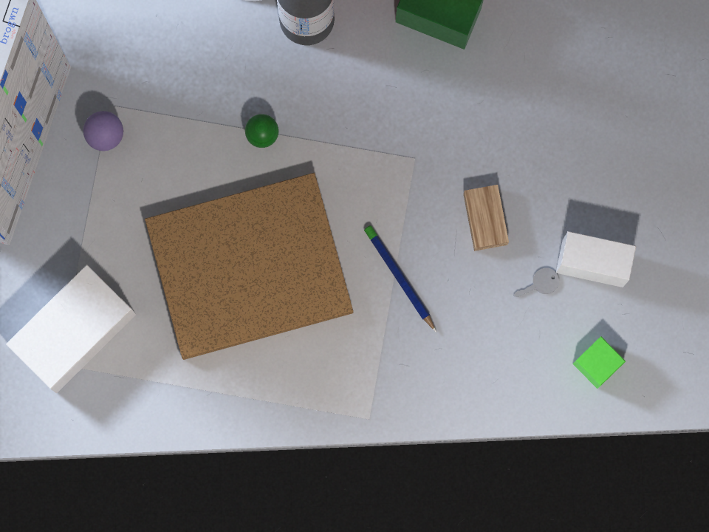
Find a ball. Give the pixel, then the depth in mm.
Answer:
[261,131], 2377 mm

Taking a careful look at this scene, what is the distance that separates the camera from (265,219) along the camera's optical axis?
7.801 feet

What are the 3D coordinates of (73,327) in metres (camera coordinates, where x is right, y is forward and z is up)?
(-0.293, 2.330, -0.064)

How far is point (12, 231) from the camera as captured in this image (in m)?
2.385

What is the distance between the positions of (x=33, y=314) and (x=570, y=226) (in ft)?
1.908

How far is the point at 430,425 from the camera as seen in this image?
2.369 meters

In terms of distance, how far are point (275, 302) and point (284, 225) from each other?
83 mm

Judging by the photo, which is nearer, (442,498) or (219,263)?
(219,263)

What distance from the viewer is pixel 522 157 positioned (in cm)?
241.1

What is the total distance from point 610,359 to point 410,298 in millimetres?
221

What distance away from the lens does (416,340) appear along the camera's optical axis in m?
2.382

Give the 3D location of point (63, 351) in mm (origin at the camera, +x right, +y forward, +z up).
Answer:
(-303, 2327, -89)

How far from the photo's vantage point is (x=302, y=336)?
238.1 cm

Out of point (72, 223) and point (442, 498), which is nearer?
point (72, 223)

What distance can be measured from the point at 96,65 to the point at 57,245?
20.1 cm

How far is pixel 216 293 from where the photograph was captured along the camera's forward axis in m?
2.366

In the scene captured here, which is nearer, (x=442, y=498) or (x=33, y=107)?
(x=33, y=107)

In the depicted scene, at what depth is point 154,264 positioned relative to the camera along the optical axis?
2.392 metres
